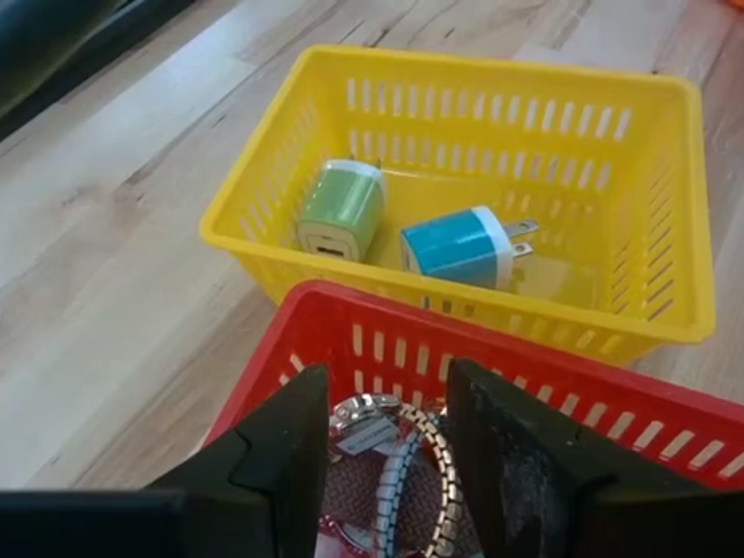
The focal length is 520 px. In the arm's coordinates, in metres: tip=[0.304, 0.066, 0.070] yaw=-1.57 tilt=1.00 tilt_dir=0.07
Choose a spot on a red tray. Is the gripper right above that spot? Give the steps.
Red tray: at (359, 306)
Going straight down, the gripper lands at: (397, 449)
Offset right in the picture ≈ -0.009 m
Offset up in the picture ≈ 0.036 m
Picture right, in the arm's axes = (cos(yaw), sin(yaw)) = (cos(-1.57), sin(-1.57)) = (0.001, -1.000)
Picture up, in the arm's axes = (-sin(yaw), cos(yaw)) = (1.000, 0.001)
Move = offset right · picture right + offset up · picture up = -0.009 · (0.001, -1.000) + 0.036 · (1.000, 0.001) = (0.036, 0.009) m
Target = tip + move = (0.304, 0.066) + (0.036, 0.009) = (0.340, 0.075) m
Distance to move = √(0.036² + 0.009²) = 0.037 m
Lined up (within 0.02 m)? 0.037 ≥ 0.02, so no
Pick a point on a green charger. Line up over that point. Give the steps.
Green charger: at (341, 205)
Going straight down, the gripper lands at: (397, 449)
Offset right in the picture ≈ -0.017 m
Offset up in the picture ≈ 0.101 m
Picture right, in the arm's axes = (cos(yaw), sin(yaw)) = (cos(-1.57), sin(-1.57)) = (0.001, -1.000)
Picture up, in the arm's axes = (-sin(yaw), cos(yaw)) = (1.000, 0.001)
Move = offset right · picture right + offset up · picture up = -0.017 · (0.001, -1.000) + 0.101 · (1.000, 0.001) = (0.101, 0.017) m
Target = tip + move = (0.304, 0.066) + (0.101, 0.017) = (0.405, 0.083) m
Distance to move = √(0.101² + 0.017²) = 0.102 m
Lined up already (within 0.02 m)? 0.102 ≥ 0.02, so no
